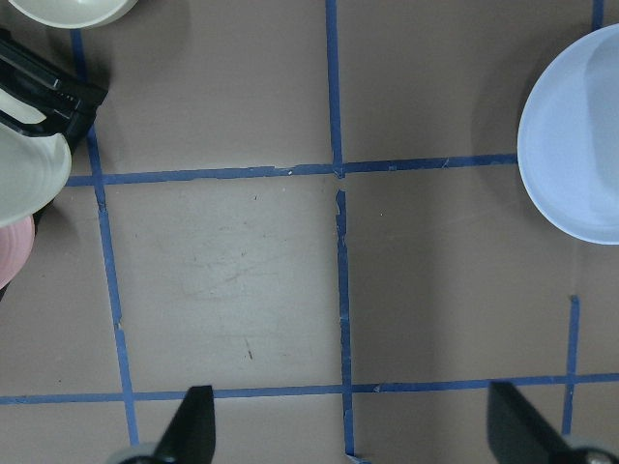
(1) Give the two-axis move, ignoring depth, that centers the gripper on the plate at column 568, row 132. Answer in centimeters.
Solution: To center the plate at column 568, row 132 on the tool axis, the gripper moves 23.1 centimeters right and 12.3 centimeters up.
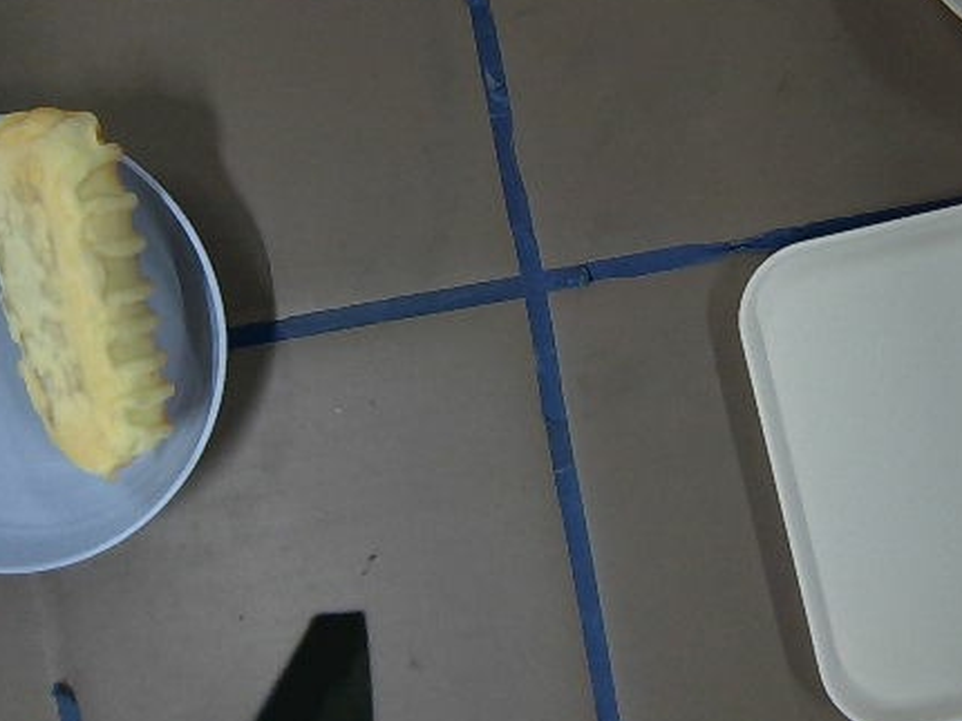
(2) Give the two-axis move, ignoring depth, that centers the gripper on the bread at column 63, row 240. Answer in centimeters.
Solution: To center the bread at column 63, row 240 on the tool axis, the gripper moves 22.4 centimeters left and 3.5 centimeters up.
